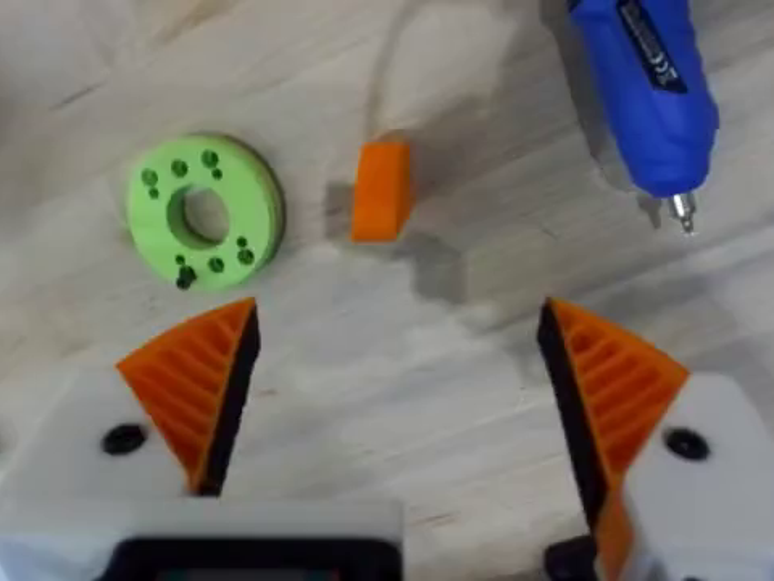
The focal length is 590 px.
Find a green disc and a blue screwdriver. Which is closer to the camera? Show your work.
Green disc: pixel (207, 163), depth ≈ 33.0 cm
Blue screwdriver: pixel (636, 31), depth ≈ 26.2 cm
Comparison: 26.2 < 33.0
Closer: blue screwdriver
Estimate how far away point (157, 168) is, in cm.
33.1
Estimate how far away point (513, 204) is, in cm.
33.3
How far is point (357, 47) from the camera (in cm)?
31.9
